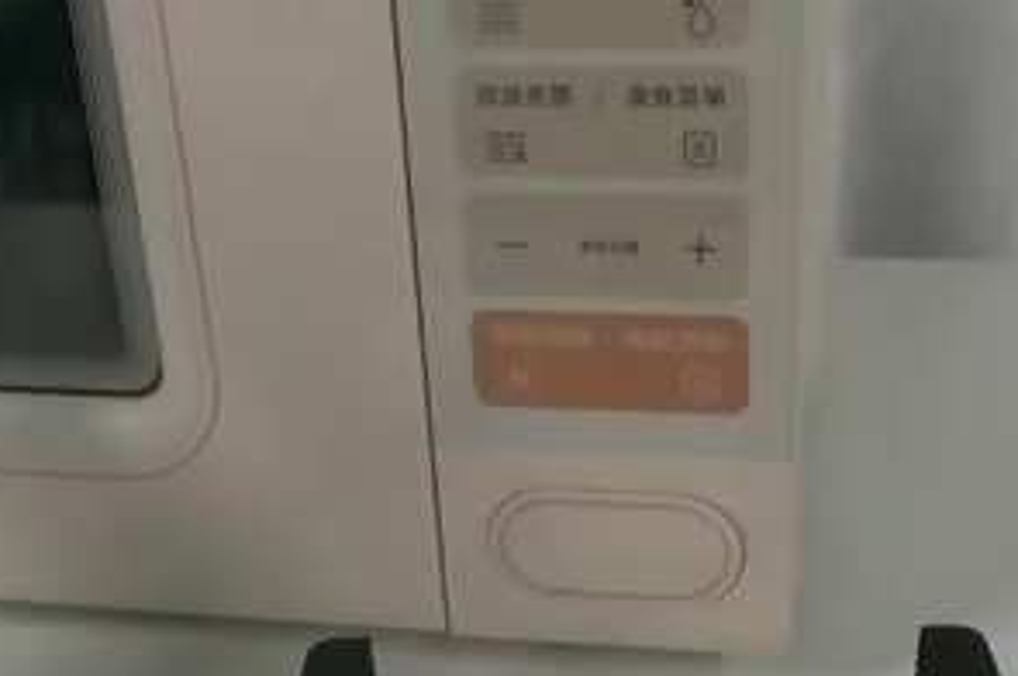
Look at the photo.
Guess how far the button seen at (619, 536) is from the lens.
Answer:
roughly 30.7 cm
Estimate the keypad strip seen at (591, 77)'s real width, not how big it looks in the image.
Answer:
roughly 2.2 cm
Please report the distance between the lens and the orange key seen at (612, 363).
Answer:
roughly 29.0 cm
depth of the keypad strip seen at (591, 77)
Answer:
roughly 26.8 cm
